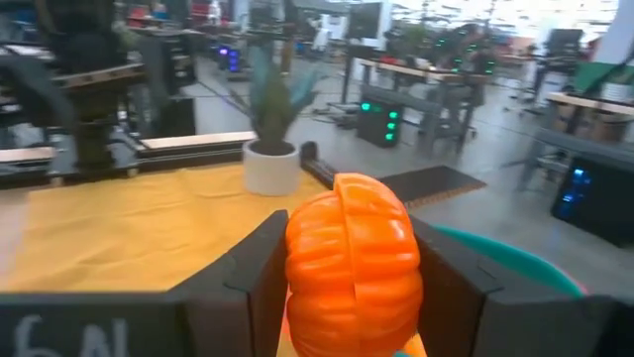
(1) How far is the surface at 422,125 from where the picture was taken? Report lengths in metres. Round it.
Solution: approx. 3.5 metres
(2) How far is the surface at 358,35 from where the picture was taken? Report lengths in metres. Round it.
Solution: approx. 4.1 metres
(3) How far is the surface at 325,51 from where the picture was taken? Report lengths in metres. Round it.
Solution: approx. 4.6 metres
